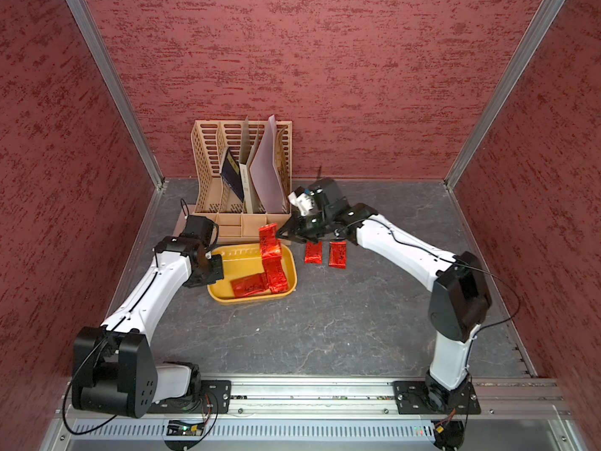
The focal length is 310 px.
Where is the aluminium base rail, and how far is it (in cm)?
(311, 422), 74.4 cm
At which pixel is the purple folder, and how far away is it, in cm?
(264, 171), 96.7 cm
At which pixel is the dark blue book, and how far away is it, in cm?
(231, 171), 101.6 cm
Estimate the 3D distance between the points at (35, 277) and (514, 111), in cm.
134.4
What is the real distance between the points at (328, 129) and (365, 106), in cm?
14.8
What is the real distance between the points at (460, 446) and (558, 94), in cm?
88.3
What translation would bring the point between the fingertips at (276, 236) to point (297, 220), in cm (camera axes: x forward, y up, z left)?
-7.6, 4.4, -5.8
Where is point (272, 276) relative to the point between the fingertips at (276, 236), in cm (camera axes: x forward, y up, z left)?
6.7, -12.3, 1.3
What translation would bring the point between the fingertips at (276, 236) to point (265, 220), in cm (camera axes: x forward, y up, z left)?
17.2, 3.7, 4.2
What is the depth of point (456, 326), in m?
0.49
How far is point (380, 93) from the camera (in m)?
0.98
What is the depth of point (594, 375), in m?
0.68
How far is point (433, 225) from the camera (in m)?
1.10
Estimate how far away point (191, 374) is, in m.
0.66
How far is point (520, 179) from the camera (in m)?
0.90
